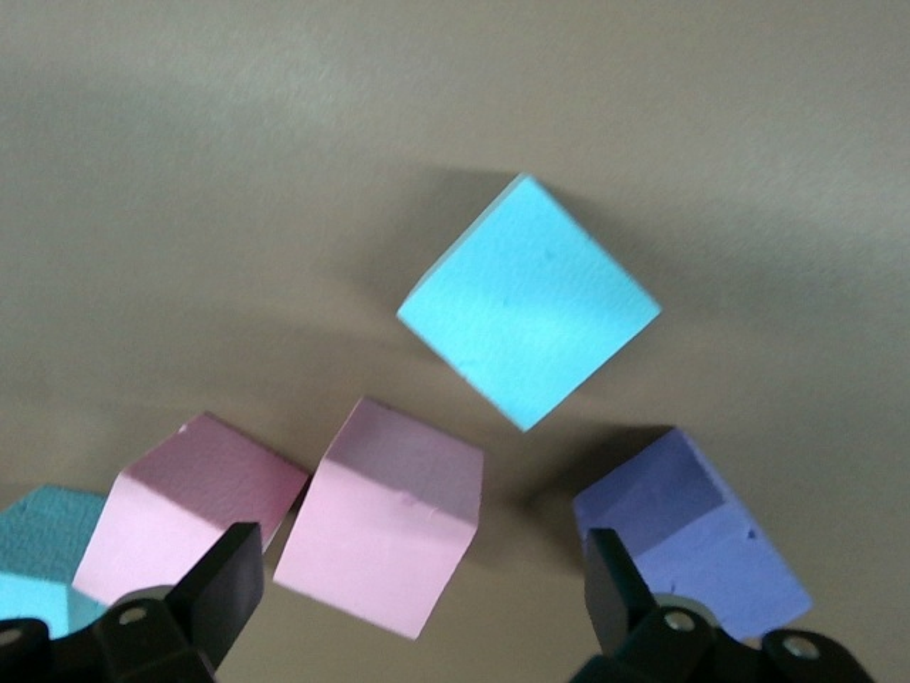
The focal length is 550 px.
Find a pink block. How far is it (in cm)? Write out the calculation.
Position in the image: (384, 530)
Opposite edges: (347, 611), (428, 428)
Size in the image = √((428 − 347)² + (611 − 428)²) = 200 px
Real size ≈ 8.1 cm
Distance = focal length × real size / size in the image = 550 × 8.1 / 200 = 22.3 cm
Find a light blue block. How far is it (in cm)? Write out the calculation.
Position in the image: (526, 306)
Opposite edges: (460, 373), (592, 240)
Size in the image = √((592 − 460)² + (373 − 240)²) = 187 px
Real size ≈ 5.9 cm
Distance = focal length × real size / size in the image = 550 × 5.9 / 187 = 17.4 cm
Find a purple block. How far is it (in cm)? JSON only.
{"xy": [693, 539], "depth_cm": 19.9}
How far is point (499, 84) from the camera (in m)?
0.210
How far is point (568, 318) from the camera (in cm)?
17.3
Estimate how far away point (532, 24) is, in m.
0.203
